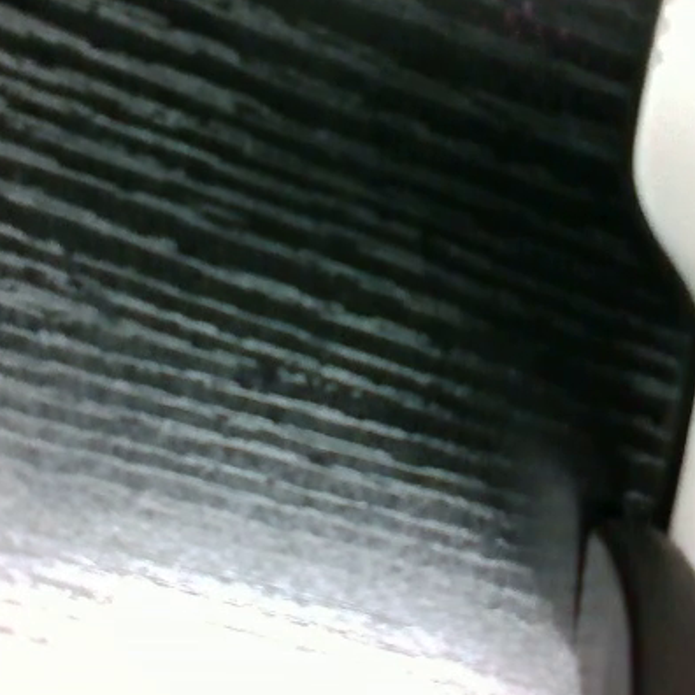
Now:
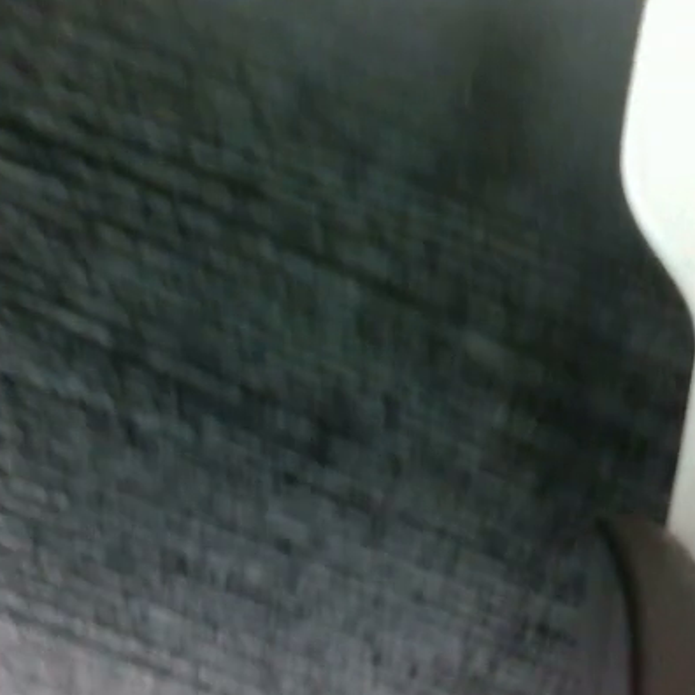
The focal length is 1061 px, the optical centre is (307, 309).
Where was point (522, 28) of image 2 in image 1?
out of view
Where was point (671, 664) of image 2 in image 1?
on the gripper
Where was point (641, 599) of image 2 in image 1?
on the gripper
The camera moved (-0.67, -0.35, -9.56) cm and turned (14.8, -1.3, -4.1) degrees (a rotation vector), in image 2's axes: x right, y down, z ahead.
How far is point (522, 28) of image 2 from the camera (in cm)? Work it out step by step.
In image 1: out of view, so can't triangulate
Depth ≈ 19.9 cm
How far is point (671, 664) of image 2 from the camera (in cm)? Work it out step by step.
In image 1: it moves with the camera, so can't triangulate
Depth ≈ 8.5 cm
